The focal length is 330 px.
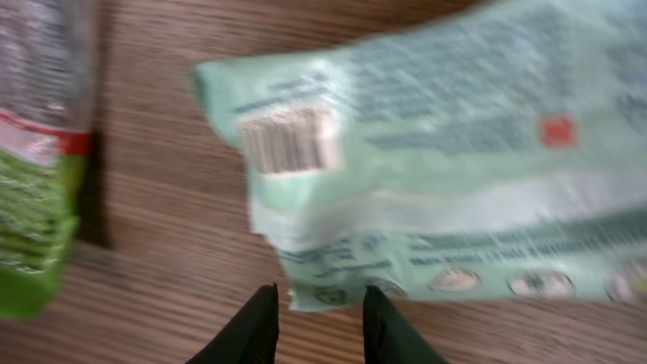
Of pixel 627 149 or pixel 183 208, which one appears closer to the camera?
pixel 627 149

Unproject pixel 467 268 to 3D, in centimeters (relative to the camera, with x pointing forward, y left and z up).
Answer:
(9.5, -4.3, -2.6)

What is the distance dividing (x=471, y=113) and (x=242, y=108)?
2.46 inches

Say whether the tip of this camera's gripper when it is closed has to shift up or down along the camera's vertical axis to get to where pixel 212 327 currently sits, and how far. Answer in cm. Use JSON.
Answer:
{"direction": "down", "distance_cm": 2.6}

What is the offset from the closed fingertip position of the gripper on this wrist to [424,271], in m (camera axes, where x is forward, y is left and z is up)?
(0.003, -0.031, 0.008)

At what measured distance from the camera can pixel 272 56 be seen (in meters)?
0.096

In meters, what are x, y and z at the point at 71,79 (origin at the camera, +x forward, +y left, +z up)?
(0.113, 0.087, 0.035)

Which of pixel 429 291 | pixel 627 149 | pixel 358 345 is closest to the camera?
pixel 627 149

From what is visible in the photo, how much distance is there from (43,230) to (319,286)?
0.107 meters

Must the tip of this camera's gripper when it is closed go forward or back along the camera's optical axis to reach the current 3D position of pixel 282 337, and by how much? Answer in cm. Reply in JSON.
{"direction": "forward", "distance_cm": 3.4}

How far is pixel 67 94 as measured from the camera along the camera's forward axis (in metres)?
0.113

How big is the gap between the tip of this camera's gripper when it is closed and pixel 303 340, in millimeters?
43

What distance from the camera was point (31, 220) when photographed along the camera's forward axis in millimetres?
123

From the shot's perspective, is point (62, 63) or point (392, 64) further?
point (62, 63)

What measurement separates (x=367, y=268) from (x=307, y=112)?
0.165ft

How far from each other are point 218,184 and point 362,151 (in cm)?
5.6

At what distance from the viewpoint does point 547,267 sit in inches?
3.60

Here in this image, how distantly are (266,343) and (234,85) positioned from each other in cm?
7.0

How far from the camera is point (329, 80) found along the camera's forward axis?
0.087 meters

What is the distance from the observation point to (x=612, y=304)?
10.0 cm

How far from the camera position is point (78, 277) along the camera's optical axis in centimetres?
14.4

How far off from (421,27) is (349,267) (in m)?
0.074

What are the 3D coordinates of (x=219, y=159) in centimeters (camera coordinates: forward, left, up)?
(11.5, 3.5, 0.8)

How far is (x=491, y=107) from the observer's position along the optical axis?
85 mm

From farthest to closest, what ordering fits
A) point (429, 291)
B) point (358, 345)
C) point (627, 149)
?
point (358, 345) → point (429, 291) → point (627, 149)

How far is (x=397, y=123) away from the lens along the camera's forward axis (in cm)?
8.8
